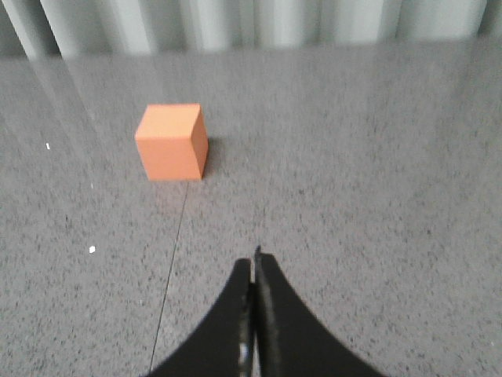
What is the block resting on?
The block is resting on a grey speckled surface.
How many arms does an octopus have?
An octopus has eight arms.
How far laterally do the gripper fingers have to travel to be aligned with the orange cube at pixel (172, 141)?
8.4 centimeters to the left
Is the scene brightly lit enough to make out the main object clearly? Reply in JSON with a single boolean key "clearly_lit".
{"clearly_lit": true}
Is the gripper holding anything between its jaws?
No, the gripper isn't holding anything.
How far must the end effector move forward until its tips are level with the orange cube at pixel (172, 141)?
28.6 centimeters
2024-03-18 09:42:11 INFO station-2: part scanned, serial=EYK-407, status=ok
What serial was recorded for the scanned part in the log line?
The recorded serial was EYK-407.
